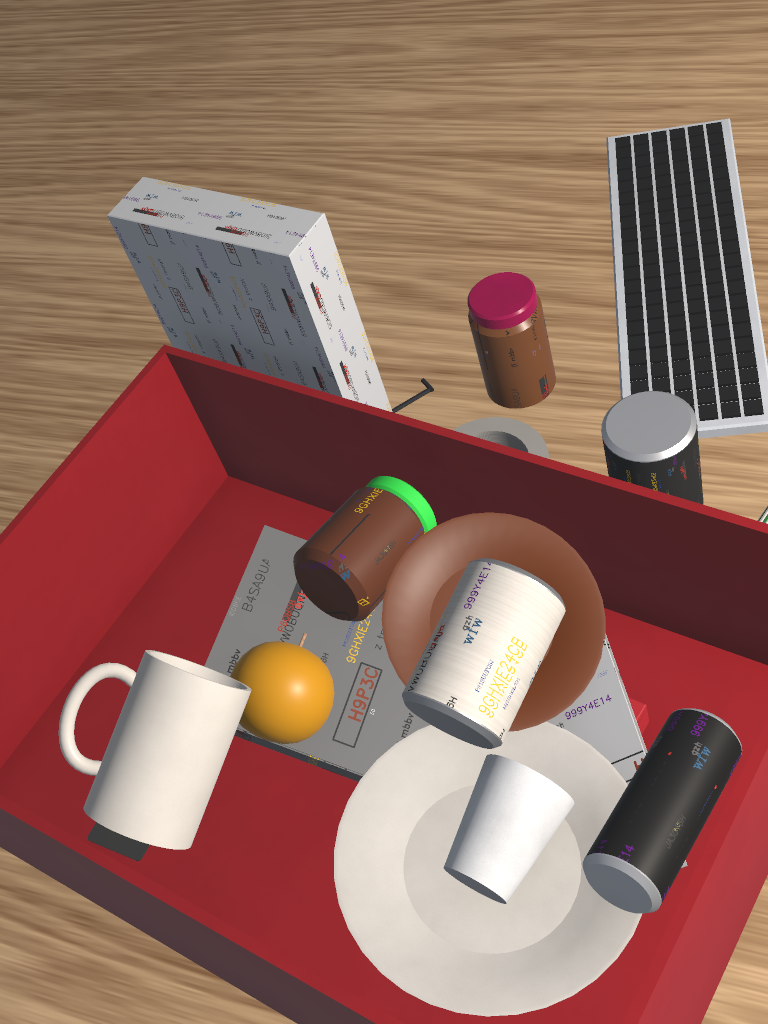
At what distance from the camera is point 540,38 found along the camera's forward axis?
1595 millimetres

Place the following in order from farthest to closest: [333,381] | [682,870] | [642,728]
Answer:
[333,381], [642,728], [682,870]

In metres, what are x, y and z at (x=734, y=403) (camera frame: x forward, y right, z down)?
(1.147, 0.305, -0.094)

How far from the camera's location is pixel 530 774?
33.48 inches

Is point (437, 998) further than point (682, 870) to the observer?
No

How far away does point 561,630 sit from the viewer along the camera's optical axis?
94.8 centimetres

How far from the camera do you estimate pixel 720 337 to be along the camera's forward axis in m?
1.20

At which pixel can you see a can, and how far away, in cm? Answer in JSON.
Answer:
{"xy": [662, 811], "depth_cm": 81.8}

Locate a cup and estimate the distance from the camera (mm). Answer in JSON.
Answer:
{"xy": [505, 827], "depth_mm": 842}

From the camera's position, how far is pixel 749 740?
0.96 m

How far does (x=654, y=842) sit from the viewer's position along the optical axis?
805 millimetres

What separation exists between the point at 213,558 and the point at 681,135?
671 mm

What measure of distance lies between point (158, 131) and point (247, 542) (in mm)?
710

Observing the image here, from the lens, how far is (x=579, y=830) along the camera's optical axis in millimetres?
892

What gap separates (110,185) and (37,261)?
0.14 meters

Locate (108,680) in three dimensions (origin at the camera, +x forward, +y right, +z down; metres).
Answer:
(1.139, -0.238, 0.145)

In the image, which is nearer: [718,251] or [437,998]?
[437,998]

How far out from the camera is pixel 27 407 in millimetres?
1395

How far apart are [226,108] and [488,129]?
36.2 centimetres
